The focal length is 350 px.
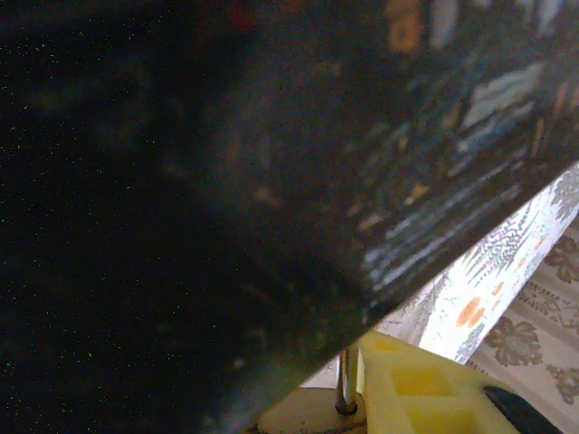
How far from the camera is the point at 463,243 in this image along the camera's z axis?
0.060 m

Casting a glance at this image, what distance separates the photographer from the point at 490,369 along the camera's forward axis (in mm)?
485

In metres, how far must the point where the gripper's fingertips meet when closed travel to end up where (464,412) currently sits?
0.045

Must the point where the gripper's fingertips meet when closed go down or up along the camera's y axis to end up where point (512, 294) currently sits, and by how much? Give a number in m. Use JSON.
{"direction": "down", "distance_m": 0.062}

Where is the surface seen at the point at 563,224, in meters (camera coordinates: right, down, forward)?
(0.329, 0.009, 0.424)

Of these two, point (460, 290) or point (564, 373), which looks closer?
point (460, 290)

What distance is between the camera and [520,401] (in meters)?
0.058

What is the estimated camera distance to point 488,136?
0.052 m

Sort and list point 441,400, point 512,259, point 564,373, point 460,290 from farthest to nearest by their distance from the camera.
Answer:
point 564,373, point 512,259, point 460,290, point 441,400

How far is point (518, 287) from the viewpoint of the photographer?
0.440 m

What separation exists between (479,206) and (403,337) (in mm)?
253

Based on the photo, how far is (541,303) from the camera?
18.83 inches

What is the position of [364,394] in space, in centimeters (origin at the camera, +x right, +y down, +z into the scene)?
(1.3, 3.1, 6.1)

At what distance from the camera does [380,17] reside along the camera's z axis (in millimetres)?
38

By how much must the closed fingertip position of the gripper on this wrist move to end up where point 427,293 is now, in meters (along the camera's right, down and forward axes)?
(0.102, 0.024, 0.177)

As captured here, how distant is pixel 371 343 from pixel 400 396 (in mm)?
20

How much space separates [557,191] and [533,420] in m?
0.374

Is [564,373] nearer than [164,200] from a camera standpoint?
No

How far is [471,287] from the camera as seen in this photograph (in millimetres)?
326

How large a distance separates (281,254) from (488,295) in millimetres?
394

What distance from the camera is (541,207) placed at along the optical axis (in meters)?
0.341

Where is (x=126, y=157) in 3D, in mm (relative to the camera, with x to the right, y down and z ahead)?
(-17, -6, 36)

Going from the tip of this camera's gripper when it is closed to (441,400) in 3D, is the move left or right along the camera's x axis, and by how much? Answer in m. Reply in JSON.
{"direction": "right", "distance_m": 0.023}

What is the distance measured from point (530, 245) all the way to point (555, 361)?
0.611 ft

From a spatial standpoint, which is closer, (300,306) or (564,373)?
(300,306)

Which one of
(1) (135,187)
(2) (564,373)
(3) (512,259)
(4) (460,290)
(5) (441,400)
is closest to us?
(1) (135,187)
